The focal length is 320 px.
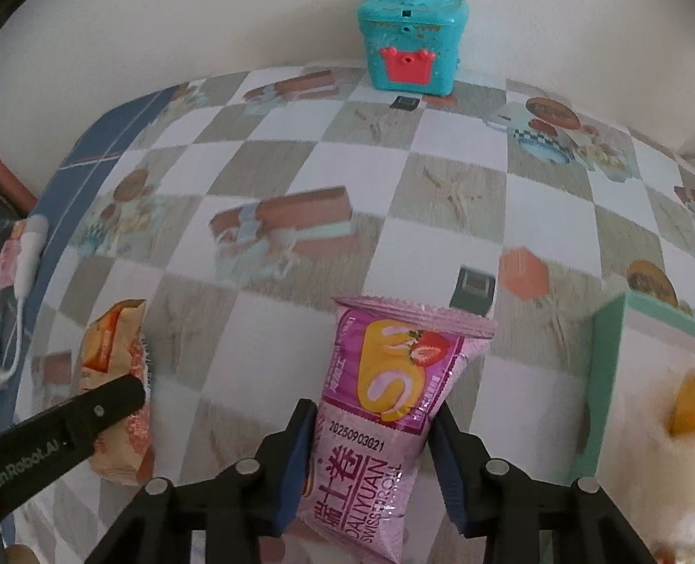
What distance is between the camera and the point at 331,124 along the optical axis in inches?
8.79

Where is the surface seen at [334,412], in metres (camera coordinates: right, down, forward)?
(-0.004, 0.041, 0.093)

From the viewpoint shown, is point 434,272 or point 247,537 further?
point 434,272

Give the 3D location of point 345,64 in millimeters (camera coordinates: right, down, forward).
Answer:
(-7, -227, 270)

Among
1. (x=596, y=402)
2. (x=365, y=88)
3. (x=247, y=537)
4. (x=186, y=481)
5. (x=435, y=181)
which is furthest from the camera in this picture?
(x=365, y=88)

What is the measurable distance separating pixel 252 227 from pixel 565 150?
0.770 ft

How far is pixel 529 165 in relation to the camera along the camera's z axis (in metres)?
0.182

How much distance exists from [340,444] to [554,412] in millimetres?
104

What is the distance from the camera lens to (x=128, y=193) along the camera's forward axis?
0.777 ft

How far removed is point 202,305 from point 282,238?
0.060m

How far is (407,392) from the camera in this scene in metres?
0.090

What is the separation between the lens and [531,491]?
0.053m

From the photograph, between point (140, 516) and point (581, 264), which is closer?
point (140, 516)

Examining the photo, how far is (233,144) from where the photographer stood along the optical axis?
9.17 inches

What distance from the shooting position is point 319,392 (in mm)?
138

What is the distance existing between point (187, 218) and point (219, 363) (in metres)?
0.112

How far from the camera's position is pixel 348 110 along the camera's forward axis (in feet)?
0.755

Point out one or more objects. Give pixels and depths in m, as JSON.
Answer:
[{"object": "green tray", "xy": [614, 353], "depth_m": 0.097}, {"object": "pink packet", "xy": [388, 415], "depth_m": 0.088}]
